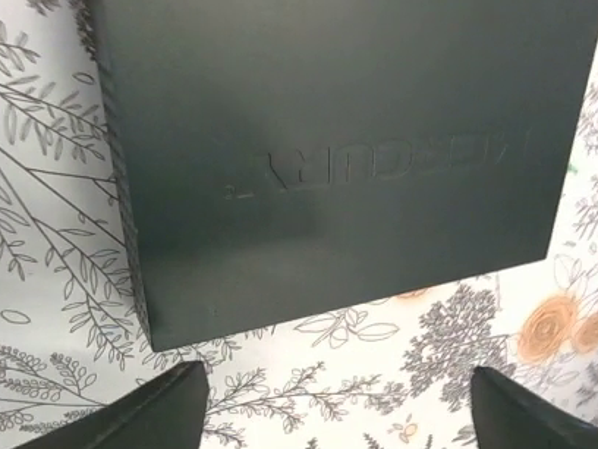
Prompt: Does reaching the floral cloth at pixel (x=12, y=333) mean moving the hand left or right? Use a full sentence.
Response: Compared with the jaws, the floral cloth at pixel (x=12, y=333) is off to the left.

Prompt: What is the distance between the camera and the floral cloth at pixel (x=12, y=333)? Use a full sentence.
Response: The floral cloth at pixel (x=12, y=333) has a depth from the camera of 0.170 m.

